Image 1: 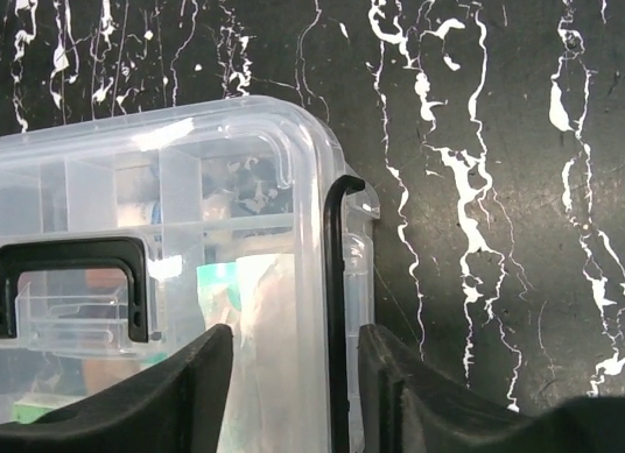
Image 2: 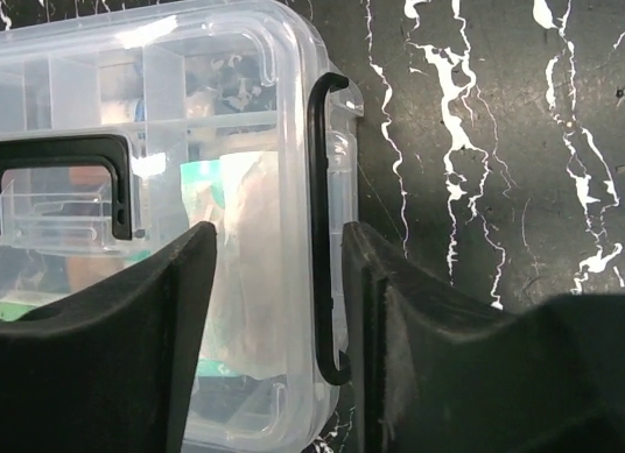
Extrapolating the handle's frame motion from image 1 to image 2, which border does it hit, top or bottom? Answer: Top.
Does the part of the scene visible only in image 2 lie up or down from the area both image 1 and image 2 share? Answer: Down.
